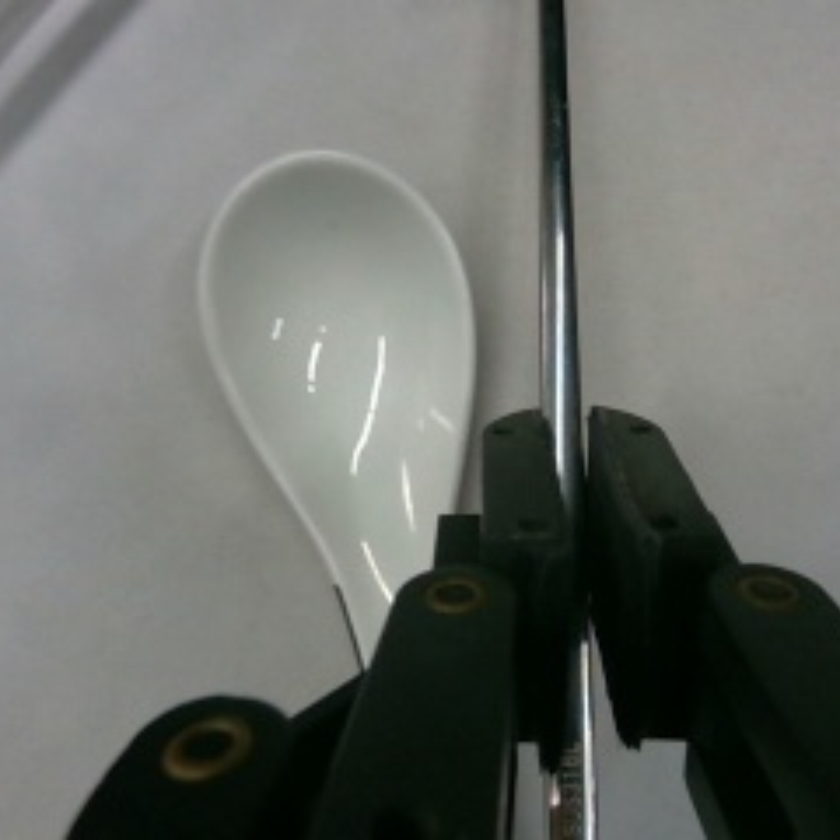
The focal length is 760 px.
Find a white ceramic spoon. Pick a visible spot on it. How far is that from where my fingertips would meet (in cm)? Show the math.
Where the fingertips would meet: at (568, 471), depth ≈ 11.4 cm
White ceramic spoon: at (337, 306), depth ≈ 13.2 cm
Forward = object depth − fingertip depth = 13.2 − 11.4 = 1.8 cm
Right of the fingertips ≈ -3.8 cm
Down from the fingertips ≈ -2.7 cm
Total distance = √(forward² + right² + down²) = √(1.8² + (-3.8)² + (-2.7)²) = 5.0 cm
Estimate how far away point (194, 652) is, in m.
0.13
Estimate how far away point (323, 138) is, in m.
0.14
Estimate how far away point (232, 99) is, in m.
0.14
